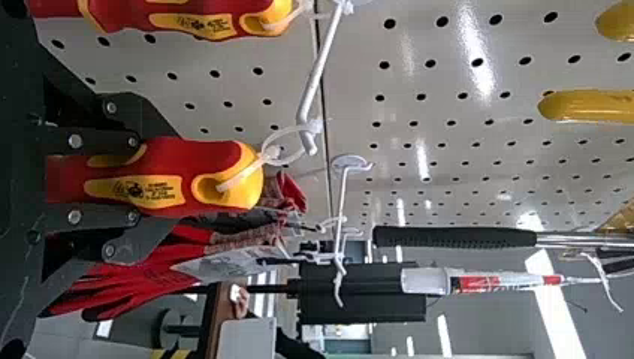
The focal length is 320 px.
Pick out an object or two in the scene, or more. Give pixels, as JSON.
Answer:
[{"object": "handle", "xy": [156, 183]}, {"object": "white hook", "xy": [299, 130]}]

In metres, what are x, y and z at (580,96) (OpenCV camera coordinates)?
(0.082, -0.025, 0.100)

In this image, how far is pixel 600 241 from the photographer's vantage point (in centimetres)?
25.3

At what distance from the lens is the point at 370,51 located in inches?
7.82

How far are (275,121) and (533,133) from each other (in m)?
0.21

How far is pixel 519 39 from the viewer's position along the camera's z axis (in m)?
0.19

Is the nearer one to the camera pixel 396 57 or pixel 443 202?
pixel 396 57

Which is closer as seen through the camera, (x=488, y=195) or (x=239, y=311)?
(x=488, y=195)

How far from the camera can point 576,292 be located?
2.78 metres

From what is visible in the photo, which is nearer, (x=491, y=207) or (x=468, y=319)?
(x=491, y=207)

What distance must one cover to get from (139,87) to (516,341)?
142.79 inches

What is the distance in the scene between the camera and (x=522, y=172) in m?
0.32

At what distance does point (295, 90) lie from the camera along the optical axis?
0.740 feet

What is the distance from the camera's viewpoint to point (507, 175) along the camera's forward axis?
32.0 centimetres

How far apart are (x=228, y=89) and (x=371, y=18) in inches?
4.17

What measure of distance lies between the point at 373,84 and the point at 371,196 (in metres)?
0.17

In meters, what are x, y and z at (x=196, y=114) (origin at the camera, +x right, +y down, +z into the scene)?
(-0.092, -0.049, 0.245)

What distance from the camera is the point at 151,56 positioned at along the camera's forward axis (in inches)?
7.90
